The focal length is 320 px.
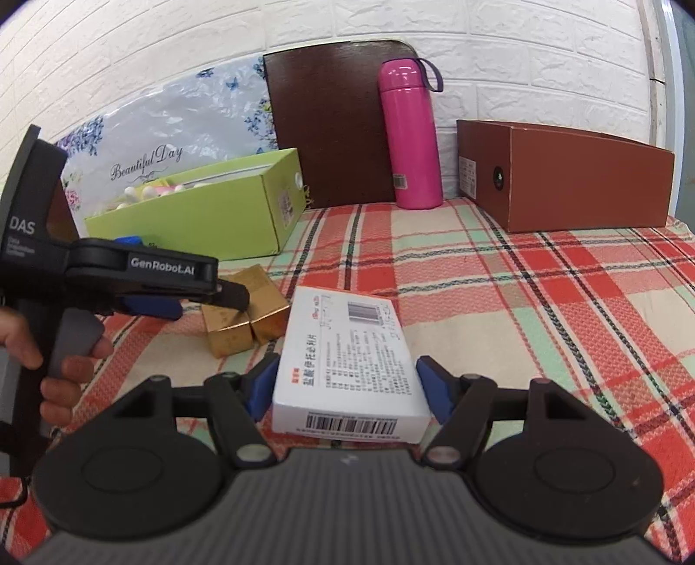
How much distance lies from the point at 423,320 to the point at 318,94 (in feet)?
1.134

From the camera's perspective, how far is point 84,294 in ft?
0.460

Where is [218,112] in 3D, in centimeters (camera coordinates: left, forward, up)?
(19.3, 40.5, 25.0)

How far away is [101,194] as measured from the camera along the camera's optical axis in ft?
1.536

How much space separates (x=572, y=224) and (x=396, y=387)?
12.17 inches

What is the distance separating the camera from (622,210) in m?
0.280

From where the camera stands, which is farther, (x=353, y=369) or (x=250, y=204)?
(x=250, y=204)

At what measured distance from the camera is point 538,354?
0.176 m

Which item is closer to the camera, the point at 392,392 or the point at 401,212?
the point at 392,392

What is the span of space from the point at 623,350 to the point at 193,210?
40.5 cm

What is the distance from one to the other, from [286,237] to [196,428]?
0.812ft

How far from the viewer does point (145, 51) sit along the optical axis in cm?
36.2

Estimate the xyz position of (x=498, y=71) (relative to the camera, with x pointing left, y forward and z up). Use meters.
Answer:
(-0.227, 0.374, 0.316)

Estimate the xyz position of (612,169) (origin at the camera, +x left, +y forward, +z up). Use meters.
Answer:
(-0.297, 0.257, 0.126)

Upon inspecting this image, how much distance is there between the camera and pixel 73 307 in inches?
5.36

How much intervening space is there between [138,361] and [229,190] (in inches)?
7.22

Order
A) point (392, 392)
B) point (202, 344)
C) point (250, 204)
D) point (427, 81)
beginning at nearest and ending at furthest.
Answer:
point (392, 392) → point (202, 344) → point (250, 204) → point (427, 81)

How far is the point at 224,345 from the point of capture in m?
0.213

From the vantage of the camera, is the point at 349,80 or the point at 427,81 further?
the point at 349,80

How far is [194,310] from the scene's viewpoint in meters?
0.272

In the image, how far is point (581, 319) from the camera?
19.3 cm

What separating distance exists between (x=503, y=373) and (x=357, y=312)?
95 millimetres

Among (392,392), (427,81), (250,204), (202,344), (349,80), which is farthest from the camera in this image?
(349,80)
